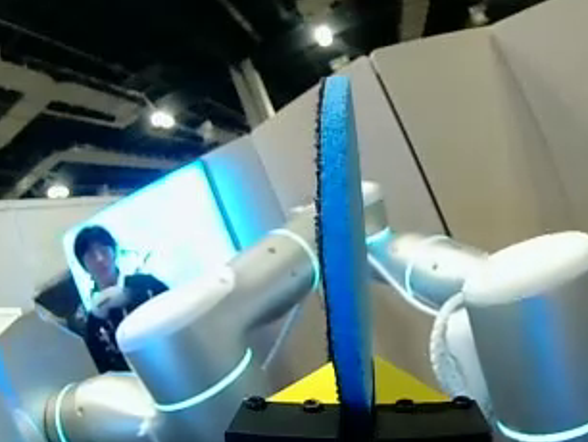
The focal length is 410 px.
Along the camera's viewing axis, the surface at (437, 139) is 163 centimetres out.
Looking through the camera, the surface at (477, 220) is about 163 centimetres away.
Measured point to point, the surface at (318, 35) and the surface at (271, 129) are 362 centimetres apart.
